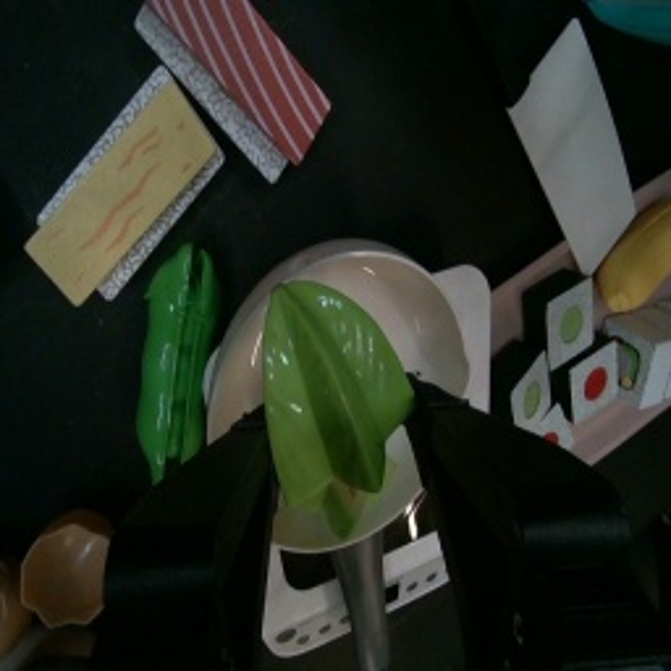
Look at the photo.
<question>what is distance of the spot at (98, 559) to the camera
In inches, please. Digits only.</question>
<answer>8</answer>
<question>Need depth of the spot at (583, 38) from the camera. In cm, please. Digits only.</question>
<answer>22</answer>
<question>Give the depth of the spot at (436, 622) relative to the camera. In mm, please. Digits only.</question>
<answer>331</answer>
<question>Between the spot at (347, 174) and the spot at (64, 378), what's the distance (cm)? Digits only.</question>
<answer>16</answer>
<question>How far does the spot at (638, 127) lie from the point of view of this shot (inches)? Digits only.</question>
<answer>10</answer>
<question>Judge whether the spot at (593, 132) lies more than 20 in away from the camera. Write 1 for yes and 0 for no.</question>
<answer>0</answer>
